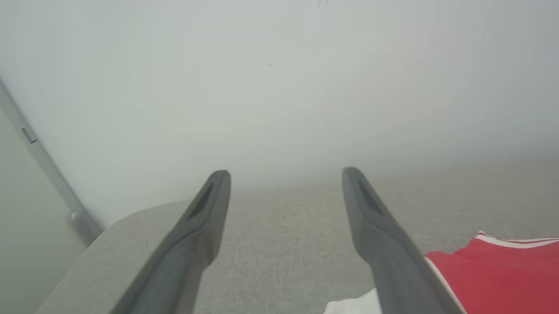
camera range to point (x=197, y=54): 53 centimetres
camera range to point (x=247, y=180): 66 centimetres
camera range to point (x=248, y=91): 55 centimetres
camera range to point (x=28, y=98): 60 centimetres
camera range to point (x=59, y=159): 67 centimetres
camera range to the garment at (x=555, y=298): 20 centimetres
